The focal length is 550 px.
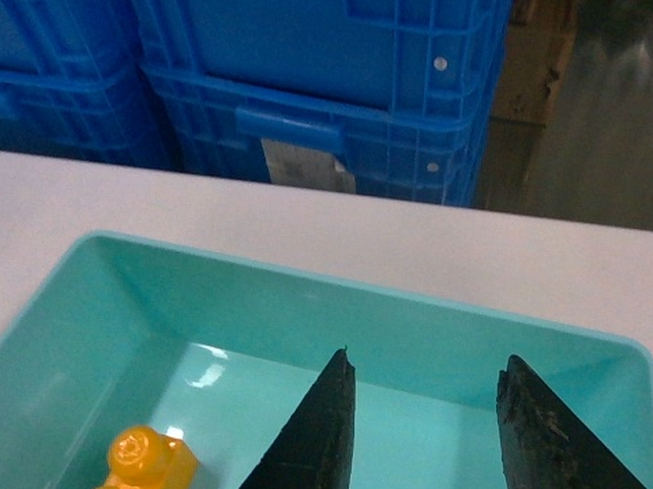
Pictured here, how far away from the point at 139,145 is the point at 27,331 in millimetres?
320

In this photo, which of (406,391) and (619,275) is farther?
(619,275)

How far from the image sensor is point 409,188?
20.33 inches

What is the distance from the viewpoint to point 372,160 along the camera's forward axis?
0.50 metres

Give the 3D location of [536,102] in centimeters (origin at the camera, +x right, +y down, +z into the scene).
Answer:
(36.1, -24.5, 91.2)

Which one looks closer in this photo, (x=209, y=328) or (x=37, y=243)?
(x=209, y=328)

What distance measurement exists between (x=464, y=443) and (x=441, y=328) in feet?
0.28

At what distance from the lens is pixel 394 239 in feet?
1.43

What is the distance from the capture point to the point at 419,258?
0.42 meters

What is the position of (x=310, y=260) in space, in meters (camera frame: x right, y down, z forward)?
(-0.012, 0.013, 0.428)

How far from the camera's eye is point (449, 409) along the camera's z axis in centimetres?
33.4

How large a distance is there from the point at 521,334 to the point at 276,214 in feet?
0.82

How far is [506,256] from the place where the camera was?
418 mm

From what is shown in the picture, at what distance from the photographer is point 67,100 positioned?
0.53 meters

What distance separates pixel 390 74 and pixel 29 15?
300 mm

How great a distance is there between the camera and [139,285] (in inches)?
13.53

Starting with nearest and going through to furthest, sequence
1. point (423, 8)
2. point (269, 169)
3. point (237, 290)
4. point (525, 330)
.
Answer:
1. point (525, 330)
2. point (237, 290)
3. point (423, 8)
4. point (269, 169)

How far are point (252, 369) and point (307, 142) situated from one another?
22.3 cm

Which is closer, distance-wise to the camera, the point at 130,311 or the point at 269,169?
the point at 130,311

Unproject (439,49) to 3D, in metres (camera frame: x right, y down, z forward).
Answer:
(0.085, -0.146, 0.402)

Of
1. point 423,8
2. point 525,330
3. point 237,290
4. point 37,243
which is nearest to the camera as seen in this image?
point 525,330

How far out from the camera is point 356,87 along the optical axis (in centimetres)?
45.5

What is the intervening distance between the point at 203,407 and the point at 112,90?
0.32 metres
